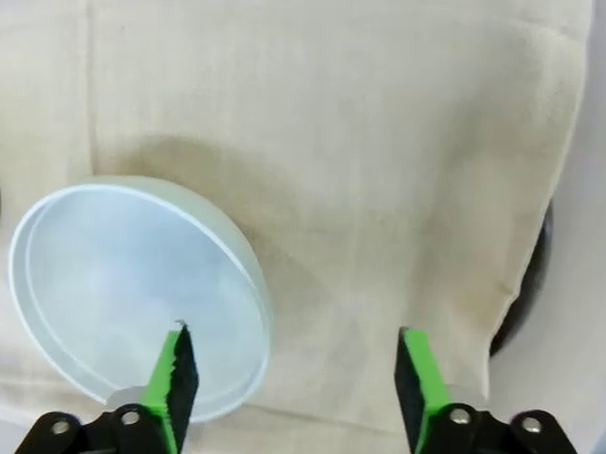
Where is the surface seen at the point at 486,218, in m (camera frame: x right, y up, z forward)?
(0.071, 0.003, 0.175)

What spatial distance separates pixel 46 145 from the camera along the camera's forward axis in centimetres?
20.0

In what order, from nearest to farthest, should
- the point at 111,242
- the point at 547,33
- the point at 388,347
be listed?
1. the point at 547,33
2. the point at 111,242
3. the point at 388,347

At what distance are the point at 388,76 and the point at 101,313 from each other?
6.35 inches

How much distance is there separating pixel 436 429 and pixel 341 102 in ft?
0.407

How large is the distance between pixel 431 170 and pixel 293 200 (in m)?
0.058

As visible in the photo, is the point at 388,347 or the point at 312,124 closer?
the point at 312,124

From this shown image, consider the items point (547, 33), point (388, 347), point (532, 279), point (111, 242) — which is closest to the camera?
point (547, 33)

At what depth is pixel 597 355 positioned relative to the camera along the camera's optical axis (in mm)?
226

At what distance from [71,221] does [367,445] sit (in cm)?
18.9

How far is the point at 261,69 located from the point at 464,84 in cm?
7.7

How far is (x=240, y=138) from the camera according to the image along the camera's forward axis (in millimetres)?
188

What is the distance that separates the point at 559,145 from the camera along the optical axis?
148 mm

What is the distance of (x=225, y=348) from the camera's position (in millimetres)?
196

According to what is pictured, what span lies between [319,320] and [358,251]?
42 mm

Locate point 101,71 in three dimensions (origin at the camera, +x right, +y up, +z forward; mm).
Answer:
(-85, 66, 181)

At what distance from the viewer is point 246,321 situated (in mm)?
189

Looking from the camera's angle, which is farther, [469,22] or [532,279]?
[532,279]

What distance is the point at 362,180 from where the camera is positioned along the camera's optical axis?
0.625ft

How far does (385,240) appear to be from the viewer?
202 millimetres

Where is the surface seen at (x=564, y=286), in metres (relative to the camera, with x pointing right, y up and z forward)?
(0.130, -0.030, 0.210)

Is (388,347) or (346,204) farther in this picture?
(388,347)

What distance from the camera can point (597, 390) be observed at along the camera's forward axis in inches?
9.35
